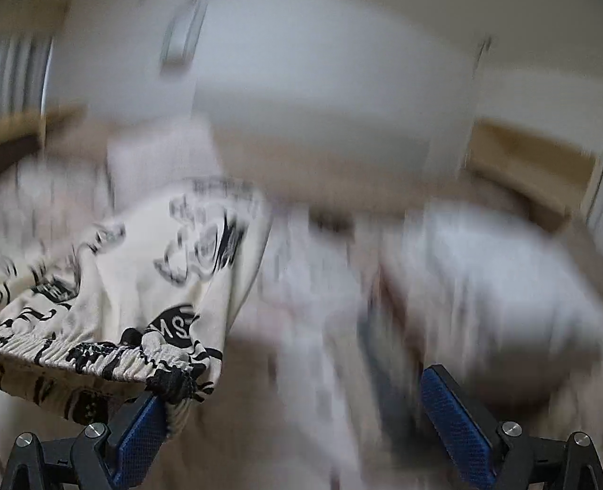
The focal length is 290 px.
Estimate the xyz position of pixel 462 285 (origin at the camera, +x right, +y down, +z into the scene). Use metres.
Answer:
(0.144, 0.032, 0.231)

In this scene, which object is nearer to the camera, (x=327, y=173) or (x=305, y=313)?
(x=305, y=313)

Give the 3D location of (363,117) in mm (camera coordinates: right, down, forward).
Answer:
(284, -606, 1261)

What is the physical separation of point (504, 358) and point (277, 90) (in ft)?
4.198

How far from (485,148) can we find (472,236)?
144.0 centimetres

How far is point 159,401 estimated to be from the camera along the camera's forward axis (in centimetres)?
8.2

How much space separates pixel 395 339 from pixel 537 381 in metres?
0.201

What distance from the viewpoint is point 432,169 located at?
1.405 m

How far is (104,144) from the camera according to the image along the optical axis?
862 mm

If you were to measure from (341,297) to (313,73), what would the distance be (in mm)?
1022

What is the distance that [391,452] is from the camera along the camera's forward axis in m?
0.269

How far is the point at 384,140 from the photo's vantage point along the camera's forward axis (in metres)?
1.316

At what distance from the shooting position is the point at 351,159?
127.6 cm

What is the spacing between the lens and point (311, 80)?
1.158 meters

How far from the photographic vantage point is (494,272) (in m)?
0.235

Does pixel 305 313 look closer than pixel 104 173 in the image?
Yes

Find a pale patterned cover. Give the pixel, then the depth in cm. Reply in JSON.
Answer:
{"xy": [312, 457], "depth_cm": 29.4}

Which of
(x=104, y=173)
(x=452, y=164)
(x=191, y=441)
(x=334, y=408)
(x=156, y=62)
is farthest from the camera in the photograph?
(x=452, y=164)
